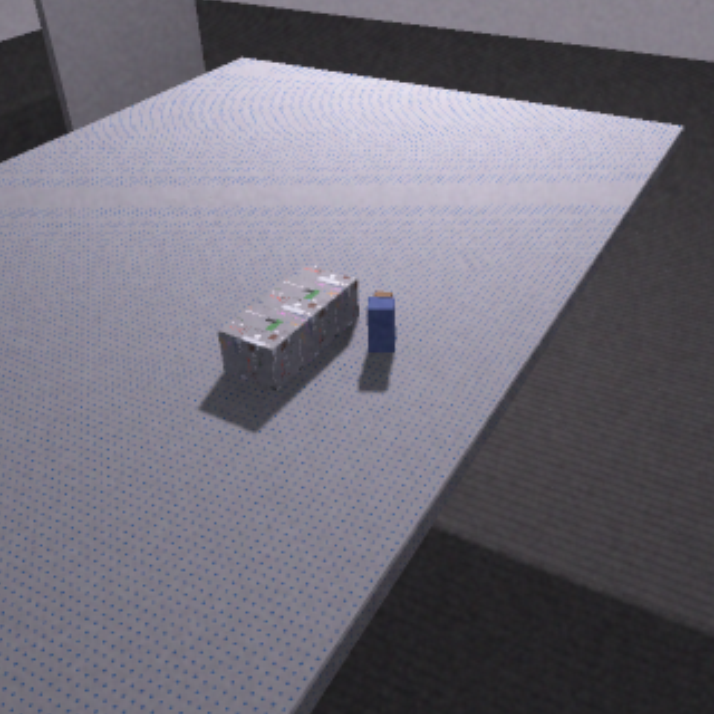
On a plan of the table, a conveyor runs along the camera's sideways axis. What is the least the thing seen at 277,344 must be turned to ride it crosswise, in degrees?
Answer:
34
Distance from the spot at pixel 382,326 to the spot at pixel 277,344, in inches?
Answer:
4.7
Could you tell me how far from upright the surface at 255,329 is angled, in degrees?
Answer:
89
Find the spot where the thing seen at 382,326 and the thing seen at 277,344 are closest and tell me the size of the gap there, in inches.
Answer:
1.4
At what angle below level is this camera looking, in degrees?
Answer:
36
